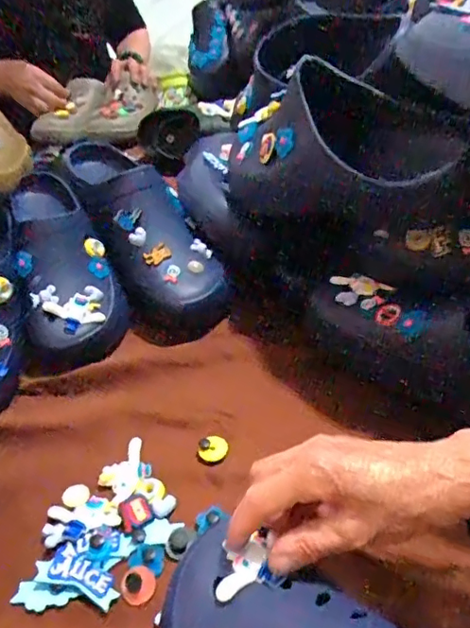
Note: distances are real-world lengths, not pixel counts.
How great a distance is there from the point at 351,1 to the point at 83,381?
2.354 ft

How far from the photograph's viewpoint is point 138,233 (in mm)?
568

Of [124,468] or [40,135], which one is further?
[40,135]

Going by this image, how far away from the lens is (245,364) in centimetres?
53.2

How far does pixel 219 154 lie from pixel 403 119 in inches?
11.27

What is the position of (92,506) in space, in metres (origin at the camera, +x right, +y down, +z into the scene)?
(-0.113, 0.152, 0.420)

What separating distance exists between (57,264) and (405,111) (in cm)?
36.3

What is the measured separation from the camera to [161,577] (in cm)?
37.5

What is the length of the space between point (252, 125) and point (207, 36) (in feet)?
1.628

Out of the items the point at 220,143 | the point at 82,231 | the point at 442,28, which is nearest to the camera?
the point at 442,28

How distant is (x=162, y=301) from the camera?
0.567 metres

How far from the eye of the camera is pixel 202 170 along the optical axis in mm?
637

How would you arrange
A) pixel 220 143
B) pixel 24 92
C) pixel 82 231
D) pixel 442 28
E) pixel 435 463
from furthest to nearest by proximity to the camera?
pixel 24 92, pixel 220 143, pixel 82 231, pixel 442 28, pixel 435 463

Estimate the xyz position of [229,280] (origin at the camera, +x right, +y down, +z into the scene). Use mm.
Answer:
(-6, -37, 579)

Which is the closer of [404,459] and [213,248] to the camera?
[404,459]

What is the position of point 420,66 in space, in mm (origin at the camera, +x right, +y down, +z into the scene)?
(140, -187, 404)

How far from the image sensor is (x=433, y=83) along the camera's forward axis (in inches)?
15.38

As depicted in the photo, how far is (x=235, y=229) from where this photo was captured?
23.00 inches

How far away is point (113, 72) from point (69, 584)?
97.7 cm

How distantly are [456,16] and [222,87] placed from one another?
0.609 m

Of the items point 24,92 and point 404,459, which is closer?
point 404,459

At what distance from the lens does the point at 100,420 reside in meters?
0.501

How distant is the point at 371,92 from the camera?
45.0cm
